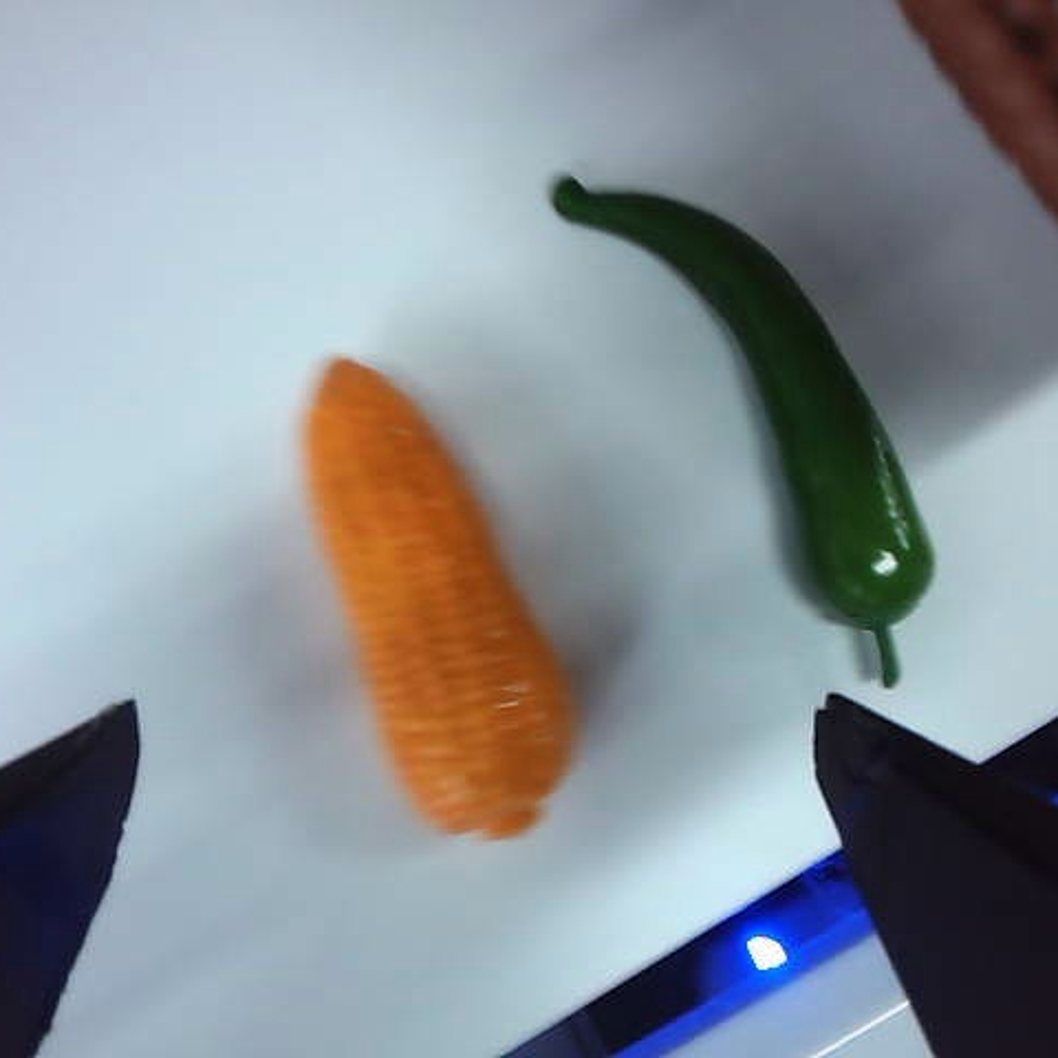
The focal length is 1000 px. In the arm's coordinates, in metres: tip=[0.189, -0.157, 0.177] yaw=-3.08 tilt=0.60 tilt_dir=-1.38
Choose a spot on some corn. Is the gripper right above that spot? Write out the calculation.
Corn: at (435, 609)
Going straight down, the gripper lands at: (529, 748)
Error right in the image ≈ -0.023 m
Error up in the image ≈ 0.034 m
Image right, in the arm's axes = (cos(yaw), sin(yaw)) = (cos(-3.08), sin(-3.08)) = (-0.998, -0.062)
Image up, in the arm's axes = (-sin(yaw), cos(yaw)) = (0.062, -0.998)
Move = error right × image right + error up × image up = -0.023 × (-0.998, -0.062) + 0.034 × (0.062, -0.998) = (0.025, -0.033) m
Target = tip + move = (0.189, -0.157) + (0.025, -0.033) = (0.214, -0.190) m
Length of the move = √(0.025² + (-0.033)²) = 0.041 m
Lined up (within 0.02 m)? 0.041 ≥ 0.02, so no
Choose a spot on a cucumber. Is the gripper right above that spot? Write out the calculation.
Cucumber: at (799, 419)
Going straight down, the gripper lands at: (529, 748)
Error right in the image ≈ 0.076 m
Error up in the image ≈ 0.088 m
Image right, in the arm's axes = (cos(yaw), sin(yaw)) = (cos(-3.08), sin(-3.08)) = (-0.998, -0.062)
Image up, in the arm's axes = (-sin(yaw), cos(yaw)) = (0.062, -0.998)
Move = error right × image right + error up × image up = 0.076 × (-0.998, -0.062) + 0.088 × (0.062, -0.998) = (-0.070, -0.093) m
Target = tip + move = (0.189, -0.157) + (-0.070, -0.093) = (0.119, -0.250) m
Length of the move = √((-0.070)² + (-0.093)²) = 0.116 m
Lined up (within 0.02 m)? 0.116 ≥ 0.02, so no
